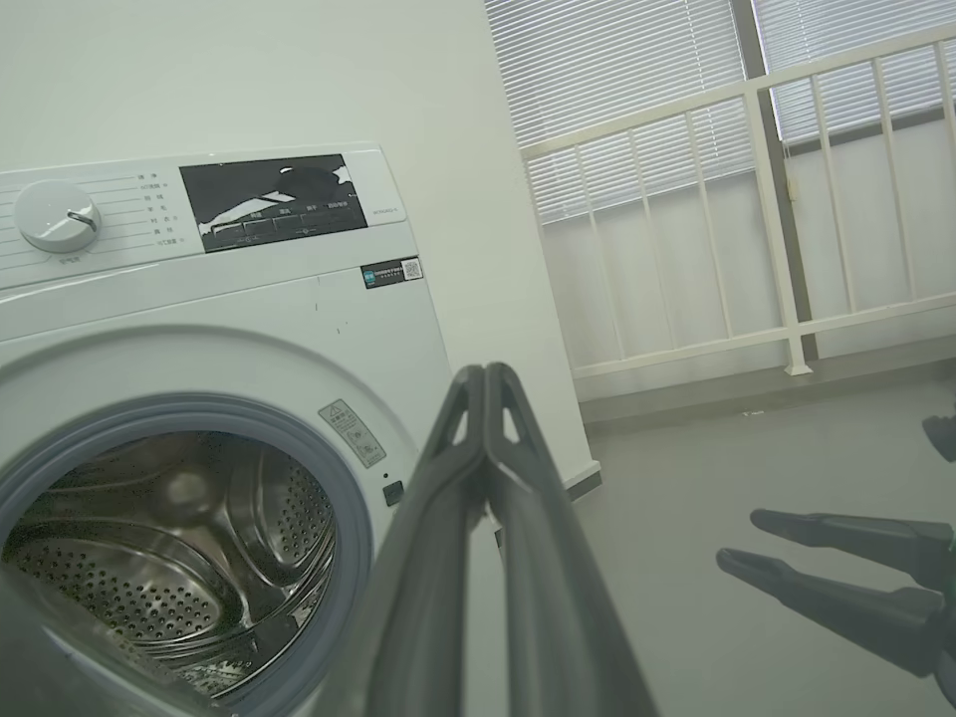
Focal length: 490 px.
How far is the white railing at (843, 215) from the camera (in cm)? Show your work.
True span ≈ 94.1 cm
Endpoints: (801, 65), (873, 321)
Span in the image = √((873 − 801)² + (321 − 65)²) = 266 px
Depth = focal length × true span / span in the image = 490 × 94.1 / 266 = 173.3 cm
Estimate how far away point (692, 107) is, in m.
1.765
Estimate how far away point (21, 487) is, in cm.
37.0
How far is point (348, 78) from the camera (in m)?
1.072
